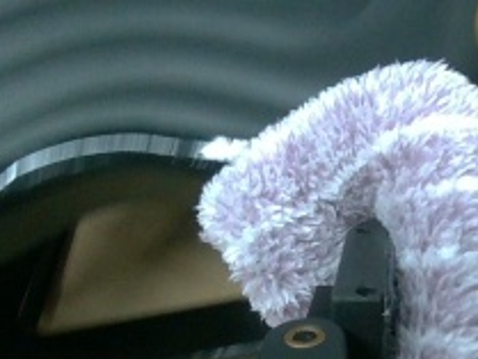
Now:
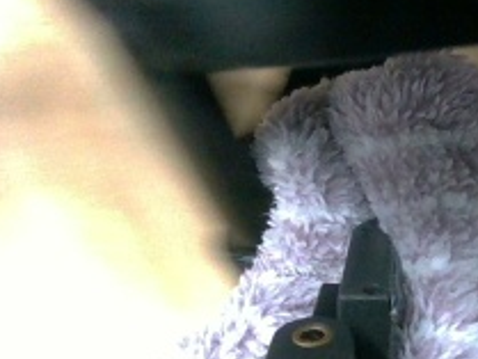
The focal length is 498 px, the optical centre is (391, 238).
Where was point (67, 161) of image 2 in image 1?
out of view
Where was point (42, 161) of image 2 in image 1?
out of view
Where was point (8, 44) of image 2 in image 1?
out of view
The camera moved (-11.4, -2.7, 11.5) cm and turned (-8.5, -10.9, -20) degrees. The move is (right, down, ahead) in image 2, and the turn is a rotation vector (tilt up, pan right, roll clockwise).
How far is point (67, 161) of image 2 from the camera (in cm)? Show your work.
In image 1: out of view, so can't triangulate
Estimated depth ≈ 15.8 cm
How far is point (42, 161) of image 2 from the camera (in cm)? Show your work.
In image 1: out of view, so can't triangulate
Estimated depth ≈ 15.9 cm
